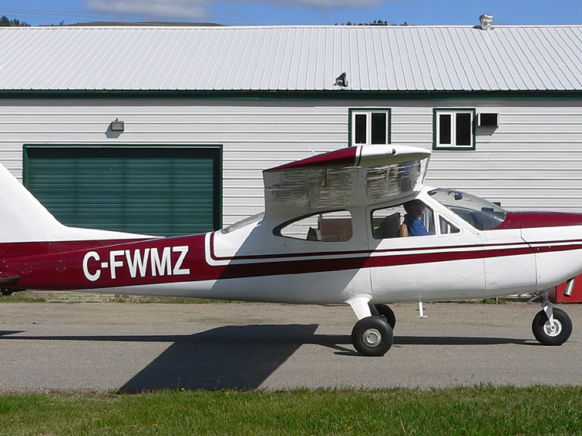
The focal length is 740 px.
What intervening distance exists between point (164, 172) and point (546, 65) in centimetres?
1060

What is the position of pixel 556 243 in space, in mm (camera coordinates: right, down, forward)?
(3343, 328, 9481)

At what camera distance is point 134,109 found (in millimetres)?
19005

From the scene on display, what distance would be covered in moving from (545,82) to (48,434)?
1679 cm

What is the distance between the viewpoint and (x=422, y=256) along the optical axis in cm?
952

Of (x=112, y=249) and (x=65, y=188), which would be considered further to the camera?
(x=65, y=188)

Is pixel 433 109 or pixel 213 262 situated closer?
pixel 213 262

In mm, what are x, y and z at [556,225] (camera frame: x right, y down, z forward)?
(3365, 95, 9550)

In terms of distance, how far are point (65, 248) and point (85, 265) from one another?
38 cm

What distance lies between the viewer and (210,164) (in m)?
19.1

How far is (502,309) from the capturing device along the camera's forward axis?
15017mm

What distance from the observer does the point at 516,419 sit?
18.4ft

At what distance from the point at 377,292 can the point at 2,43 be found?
17.1m

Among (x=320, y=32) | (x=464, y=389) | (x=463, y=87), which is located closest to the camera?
(x=464, y=389)

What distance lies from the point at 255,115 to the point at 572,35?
34.4ft

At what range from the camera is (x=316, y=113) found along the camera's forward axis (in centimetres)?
1891

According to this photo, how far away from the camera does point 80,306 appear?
1557 centimetres

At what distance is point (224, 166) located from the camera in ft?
62.0

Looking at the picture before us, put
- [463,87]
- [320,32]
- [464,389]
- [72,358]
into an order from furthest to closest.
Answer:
[320,32]
[463,87]
[72,358]
[464,389]

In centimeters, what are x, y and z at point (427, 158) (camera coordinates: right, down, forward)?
(145, -63, 795)

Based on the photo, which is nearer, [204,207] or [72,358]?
[72,358]

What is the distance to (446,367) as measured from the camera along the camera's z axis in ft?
28.0

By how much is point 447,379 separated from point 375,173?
2368 millimetres
